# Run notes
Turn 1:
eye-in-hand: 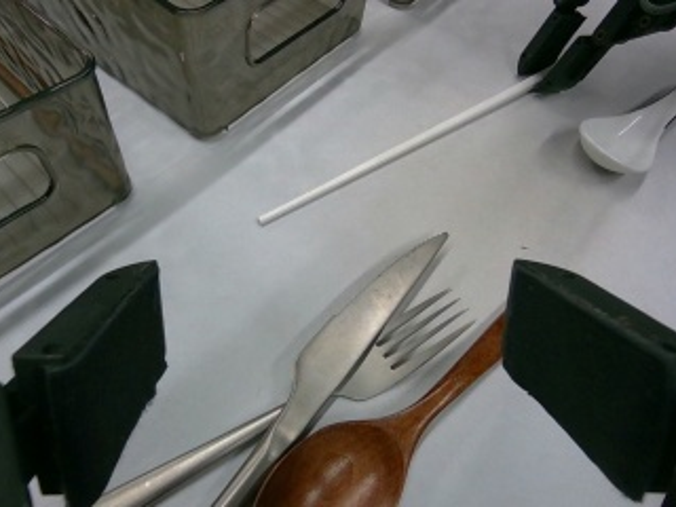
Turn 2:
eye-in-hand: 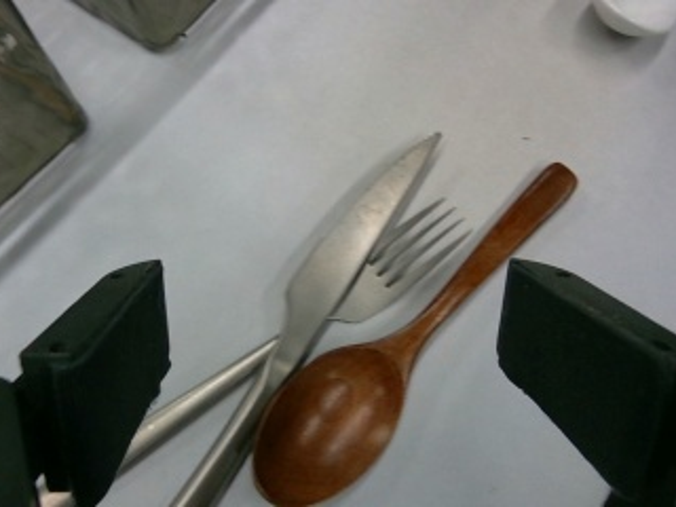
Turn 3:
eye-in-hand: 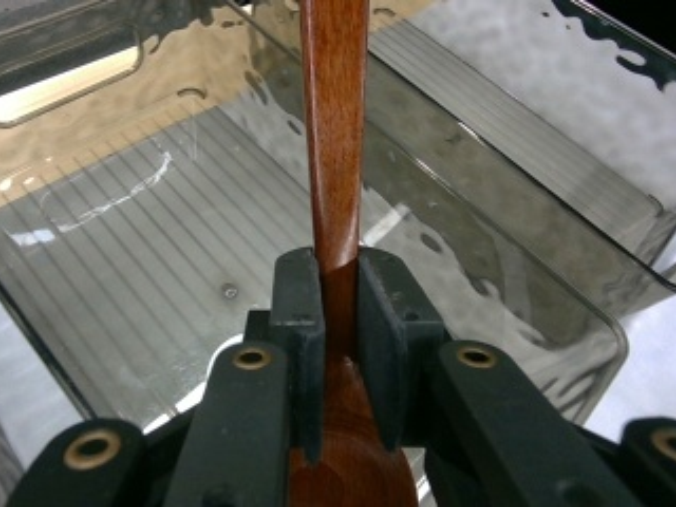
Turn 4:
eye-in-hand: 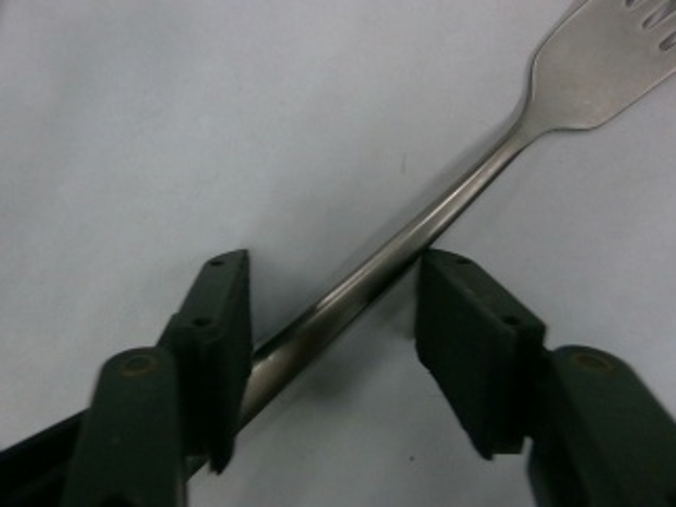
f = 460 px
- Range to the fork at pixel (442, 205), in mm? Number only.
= 103
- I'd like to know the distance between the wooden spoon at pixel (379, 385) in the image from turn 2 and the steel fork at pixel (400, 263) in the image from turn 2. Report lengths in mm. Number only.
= 53
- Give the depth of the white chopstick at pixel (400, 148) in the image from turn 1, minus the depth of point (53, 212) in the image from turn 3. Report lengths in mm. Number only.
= 40
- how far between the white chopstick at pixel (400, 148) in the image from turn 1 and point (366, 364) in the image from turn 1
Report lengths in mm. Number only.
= 127
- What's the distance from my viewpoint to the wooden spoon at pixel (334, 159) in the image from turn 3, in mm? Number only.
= 88
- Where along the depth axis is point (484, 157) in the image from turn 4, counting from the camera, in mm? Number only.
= 105
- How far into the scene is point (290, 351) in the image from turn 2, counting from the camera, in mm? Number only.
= 175
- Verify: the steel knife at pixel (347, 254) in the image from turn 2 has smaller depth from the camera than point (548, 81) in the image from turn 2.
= Yes.
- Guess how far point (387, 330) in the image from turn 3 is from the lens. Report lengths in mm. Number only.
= 78
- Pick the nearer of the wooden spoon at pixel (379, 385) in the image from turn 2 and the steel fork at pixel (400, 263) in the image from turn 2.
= wooden spoon
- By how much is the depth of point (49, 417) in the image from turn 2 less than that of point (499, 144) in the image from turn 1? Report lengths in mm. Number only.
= 220
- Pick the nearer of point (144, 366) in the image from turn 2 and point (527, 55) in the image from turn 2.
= point (144, 366) in the image from turn 2
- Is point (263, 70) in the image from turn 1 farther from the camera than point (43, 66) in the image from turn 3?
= Yes.
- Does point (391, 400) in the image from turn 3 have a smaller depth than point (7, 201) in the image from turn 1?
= Yes.
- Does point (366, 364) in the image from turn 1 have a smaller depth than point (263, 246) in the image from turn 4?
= No.
